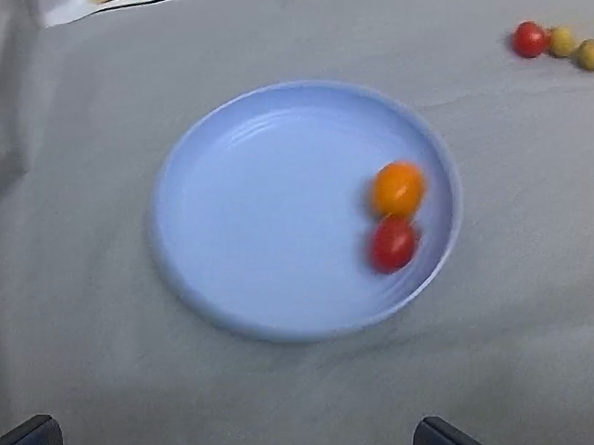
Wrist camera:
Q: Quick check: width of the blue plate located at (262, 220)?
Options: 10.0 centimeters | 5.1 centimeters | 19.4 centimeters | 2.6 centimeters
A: 19.4 centimeters
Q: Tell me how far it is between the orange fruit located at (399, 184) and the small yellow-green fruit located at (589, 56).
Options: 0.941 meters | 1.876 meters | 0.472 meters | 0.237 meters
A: 0.237 meters
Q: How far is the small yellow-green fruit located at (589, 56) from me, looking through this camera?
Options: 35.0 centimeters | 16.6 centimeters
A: 35.0 centimeters
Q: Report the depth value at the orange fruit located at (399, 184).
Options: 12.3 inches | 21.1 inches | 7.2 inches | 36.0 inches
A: 12.3 inches
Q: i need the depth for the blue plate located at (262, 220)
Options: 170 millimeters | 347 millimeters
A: 347 millimeters
